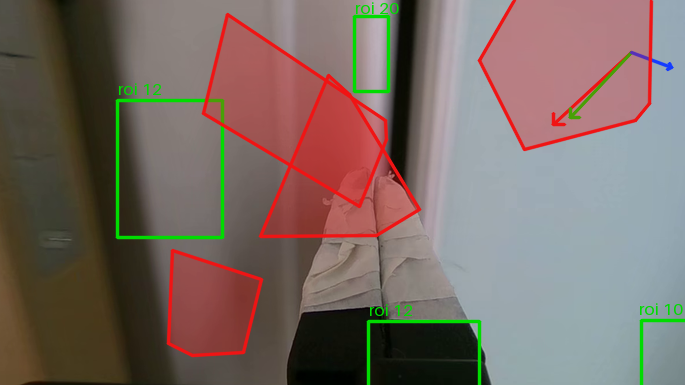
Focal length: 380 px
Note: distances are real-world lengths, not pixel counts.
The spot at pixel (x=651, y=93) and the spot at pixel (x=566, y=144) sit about 5.7 cm from each other.
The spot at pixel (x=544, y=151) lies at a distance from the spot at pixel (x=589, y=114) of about 3.5 cm.
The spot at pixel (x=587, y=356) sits 30.2 cm from the camera.
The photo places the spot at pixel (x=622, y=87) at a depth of 24.2 cm.
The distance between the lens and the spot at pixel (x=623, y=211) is 26.6 cm.
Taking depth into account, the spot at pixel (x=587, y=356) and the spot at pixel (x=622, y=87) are 20.9 cm apart.
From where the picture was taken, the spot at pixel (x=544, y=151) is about 25.6 cm away.
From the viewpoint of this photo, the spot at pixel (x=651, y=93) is 24.2 cm away.
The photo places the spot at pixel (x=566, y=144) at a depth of 25.4 cm.
